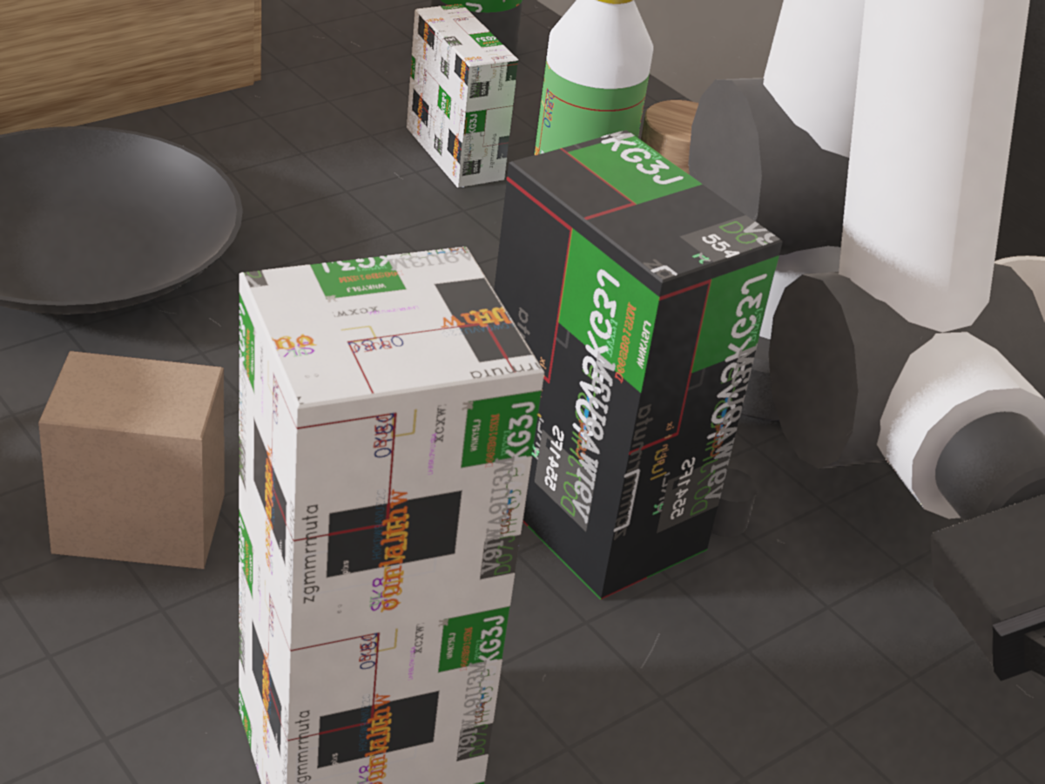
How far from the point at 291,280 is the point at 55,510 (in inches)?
8.57

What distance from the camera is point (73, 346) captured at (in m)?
0.779

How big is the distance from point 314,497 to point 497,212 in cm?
47.4

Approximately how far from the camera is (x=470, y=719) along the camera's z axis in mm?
556

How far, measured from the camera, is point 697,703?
0.641 metres

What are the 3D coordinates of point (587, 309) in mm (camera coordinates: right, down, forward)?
(25, -32, 625)

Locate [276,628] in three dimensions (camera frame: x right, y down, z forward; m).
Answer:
(-0.079, 0.076, 0.517)

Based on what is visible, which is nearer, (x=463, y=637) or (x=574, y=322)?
(x=463, y=637)

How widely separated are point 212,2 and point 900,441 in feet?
1.710

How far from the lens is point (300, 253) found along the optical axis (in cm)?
86.4

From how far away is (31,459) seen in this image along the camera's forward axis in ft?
2.336

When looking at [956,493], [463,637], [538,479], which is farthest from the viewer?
[538,479]

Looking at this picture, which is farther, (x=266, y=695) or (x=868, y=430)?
(x=868, y=430)

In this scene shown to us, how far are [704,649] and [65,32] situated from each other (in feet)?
1.684

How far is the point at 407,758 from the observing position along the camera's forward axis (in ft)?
1.824

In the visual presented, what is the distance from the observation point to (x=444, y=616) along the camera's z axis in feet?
1.698

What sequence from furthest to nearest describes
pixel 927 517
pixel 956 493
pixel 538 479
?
1. pixel 927 517
2. pixel 538 479
3. pixel 956 493

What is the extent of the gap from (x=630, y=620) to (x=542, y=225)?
0.170m

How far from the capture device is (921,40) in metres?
0.621

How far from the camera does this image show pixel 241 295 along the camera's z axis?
49.3cm

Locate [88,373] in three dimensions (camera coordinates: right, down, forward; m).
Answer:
(-0.175, -0.008, 0.651)

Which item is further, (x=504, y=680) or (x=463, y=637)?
(x=504, y=680)

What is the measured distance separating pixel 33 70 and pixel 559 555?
1.439 ft
